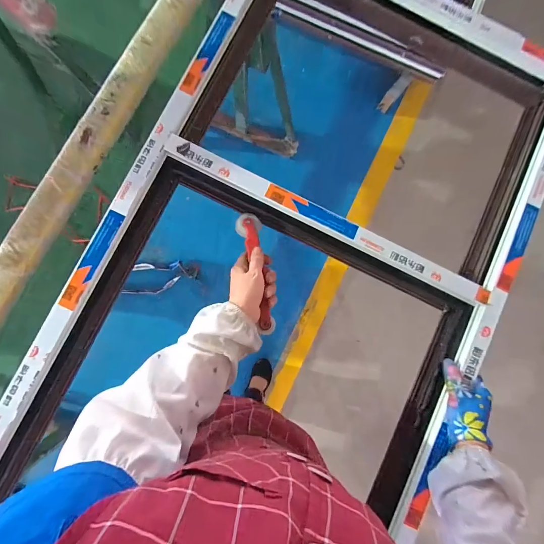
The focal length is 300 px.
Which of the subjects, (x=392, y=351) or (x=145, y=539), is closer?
(x=145, y=539)

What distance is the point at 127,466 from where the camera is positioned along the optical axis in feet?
0.925

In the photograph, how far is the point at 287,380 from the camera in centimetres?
133.4

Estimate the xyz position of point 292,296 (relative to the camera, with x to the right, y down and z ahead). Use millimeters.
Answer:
(97, 115, 1378)

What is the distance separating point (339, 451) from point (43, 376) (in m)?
1.210

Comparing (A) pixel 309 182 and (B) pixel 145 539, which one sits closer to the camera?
(B) pixel 145 539

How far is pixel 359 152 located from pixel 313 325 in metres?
0.850

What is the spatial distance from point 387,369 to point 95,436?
1284mm

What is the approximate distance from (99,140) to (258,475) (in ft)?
1.853

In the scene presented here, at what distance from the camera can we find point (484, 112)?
54.80 inches

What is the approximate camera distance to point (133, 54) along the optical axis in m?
0.532

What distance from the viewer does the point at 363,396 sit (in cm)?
132.9

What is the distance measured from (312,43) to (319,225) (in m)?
1.319

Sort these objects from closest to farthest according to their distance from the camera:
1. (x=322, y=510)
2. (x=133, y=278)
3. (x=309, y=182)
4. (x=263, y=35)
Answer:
(x=322, y=510) → (x=263, y=35) → (x=133, y=278) → (x=309, y=182)

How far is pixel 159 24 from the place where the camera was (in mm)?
541

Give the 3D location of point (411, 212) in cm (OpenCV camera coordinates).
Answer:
(69.8, -29.9, 149.4)

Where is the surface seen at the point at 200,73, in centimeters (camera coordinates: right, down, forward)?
(-11.3, -31.1, 46.8)

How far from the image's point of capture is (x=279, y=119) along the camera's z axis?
4.281ft

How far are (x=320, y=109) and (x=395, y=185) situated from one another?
52.9cm

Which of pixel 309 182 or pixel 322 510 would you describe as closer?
pixel 322 510

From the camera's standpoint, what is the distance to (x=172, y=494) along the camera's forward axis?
20.7 cm

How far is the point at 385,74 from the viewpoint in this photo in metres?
1.390

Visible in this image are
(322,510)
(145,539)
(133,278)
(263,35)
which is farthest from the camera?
(133,278)
